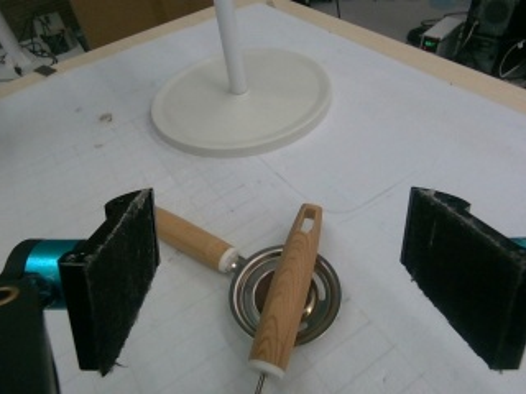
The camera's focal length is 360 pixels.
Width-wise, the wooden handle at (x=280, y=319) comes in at 0.8 inches.
